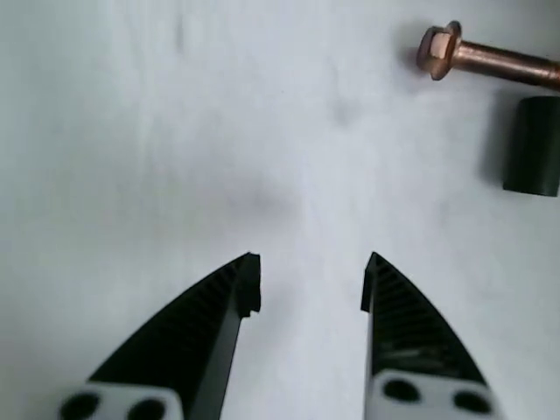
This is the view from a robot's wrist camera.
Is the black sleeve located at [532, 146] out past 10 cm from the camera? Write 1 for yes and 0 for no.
1
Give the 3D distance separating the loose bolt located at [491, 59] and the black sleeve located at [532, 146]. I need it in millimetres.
35 mm.
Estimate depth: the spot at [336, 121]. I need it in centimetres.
16.1 cm.
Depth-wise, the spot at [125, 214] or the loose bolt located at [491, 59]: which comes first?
The loose bolt located at [491, 59].
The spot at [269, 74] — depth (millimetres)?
161 mm.
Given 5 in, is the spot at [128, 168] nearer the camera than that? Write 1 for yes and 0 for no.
0
